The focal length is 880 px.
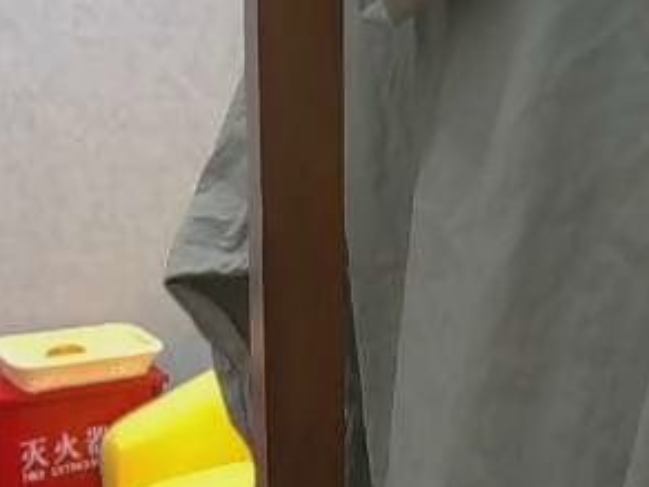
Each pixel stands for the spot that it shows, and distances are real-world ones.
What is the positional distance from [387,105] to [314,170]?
42mm

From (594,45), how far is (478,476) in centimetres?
11.7

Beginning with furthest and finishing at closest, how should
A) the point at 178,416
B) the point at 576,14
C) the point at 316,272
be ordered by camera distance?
the point at 178,416, the point at 316,272, the point at 576,14

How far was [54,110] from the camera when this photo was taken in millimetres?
1907

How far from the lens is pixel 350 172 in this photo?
32.5 centimetres

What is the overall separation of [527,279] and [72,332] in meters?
1.69

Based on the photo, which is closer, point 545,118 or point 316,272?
point 545,118

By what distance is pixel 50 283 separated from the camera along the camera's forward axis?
6.291 feet

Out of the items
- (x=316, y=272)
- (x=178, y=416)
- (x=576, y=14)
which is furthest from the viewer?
(x=178, y=416)

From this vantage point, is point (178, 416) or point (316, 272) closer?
point (316, 272)

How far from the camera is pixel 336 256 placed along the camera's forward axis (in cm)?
33.4

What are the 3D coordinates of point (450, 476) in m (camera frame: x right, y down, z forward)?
(0.035, 0.065, 0.239)

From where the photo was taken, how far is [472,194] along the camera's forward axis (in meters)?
0.24

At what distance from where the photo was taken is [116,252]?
6.552 ft

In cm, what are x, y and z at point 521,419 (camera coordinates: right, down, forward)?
(5.2, 4.7, 22.6)

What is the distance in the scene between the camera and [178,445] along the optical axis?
159.4 cm

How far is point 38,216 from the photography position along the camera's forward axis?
74.82 inches

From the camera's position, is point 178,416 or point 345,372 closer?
point 345,372

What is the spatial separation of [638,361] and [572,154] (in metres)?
0.05

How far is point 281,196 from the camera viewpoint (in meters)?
0.34

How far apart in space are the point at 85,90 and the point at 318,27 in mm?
1696

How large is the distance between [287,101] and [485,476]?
16.4 cm

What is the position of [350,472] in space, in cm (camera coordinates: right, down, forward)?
(1.0, 9.0, 33.8)
